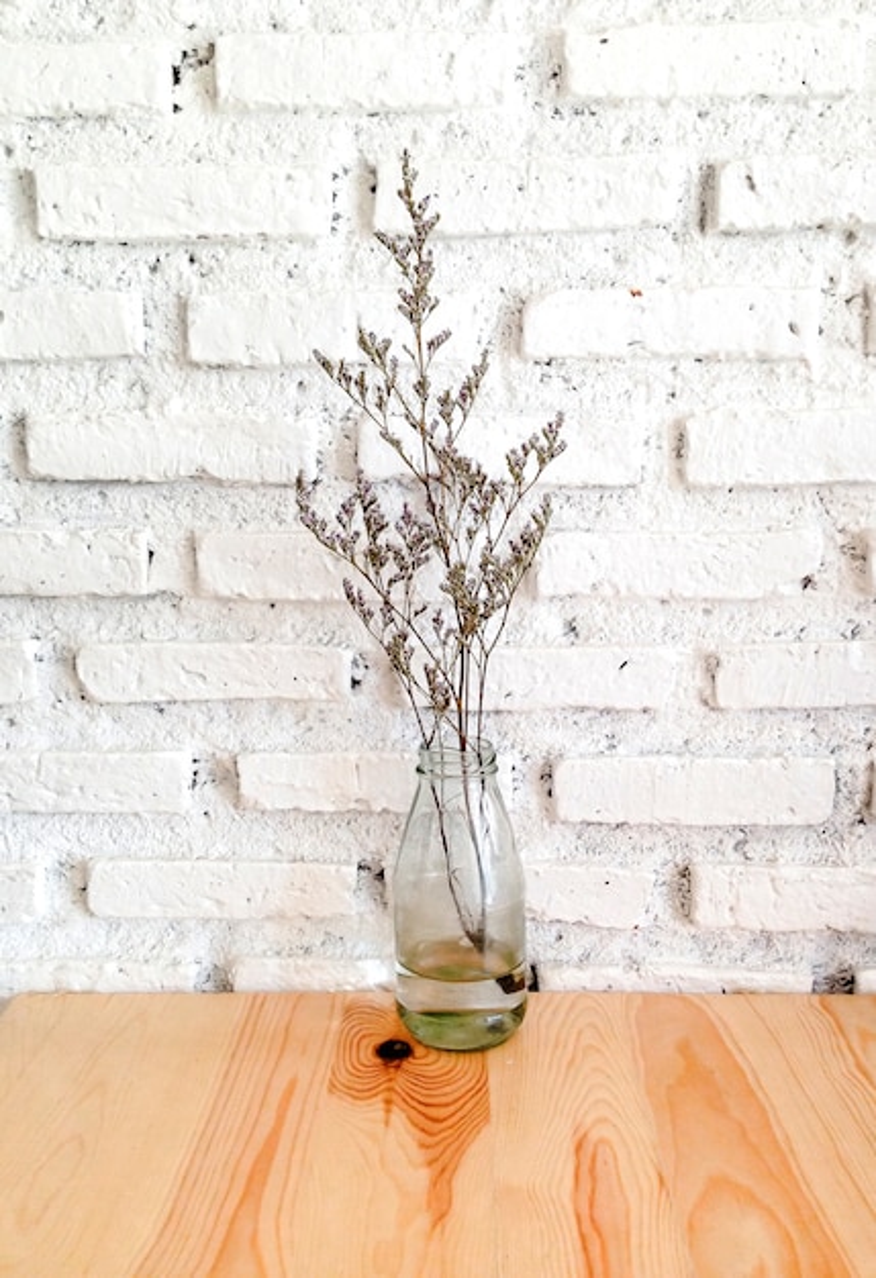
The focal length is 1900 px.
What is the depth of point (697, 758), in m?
1.041
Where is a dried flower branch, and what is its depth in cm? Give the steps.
Pixel: (444, 517)
Edges: (403, 158), (456, 746)
Size in pixels = √((456 - 403)² + (746 - 158)²) = 590 px
Actual size ≈ 31.4 cm
Distance from the camera = focal length × actual size / size in pixels = 1900 × 31.4 / 590 = 101.1 cm
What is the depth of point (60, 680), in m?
1.055
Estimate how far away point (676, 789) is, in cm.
104.1
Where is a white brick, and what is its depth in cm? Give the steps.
Pixel: (542, 192)
Edges: (378, 201), (689, 184)
Size in pixels = √((689 - 378)² + (201 - 184)²) = 311 px
Actual size ≈ 16.4 cm
Distance from the camera = focal length × actual size / size in pixels = 1900 × 16.4 / 311 = 100.2 cm
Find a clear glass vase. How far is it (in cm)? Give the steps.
Pixel: (458, 905)
Edges: (458, 750), (462, 1048)
Size in pixels = √((462 - 458)² + (1048 - 750)²) = 298 px
Actual size ≈ 15.5 cm
Distance from the camera = focal length × actual size / size in pixels = 1900 × 15.5 / 298 = 98.8 cm
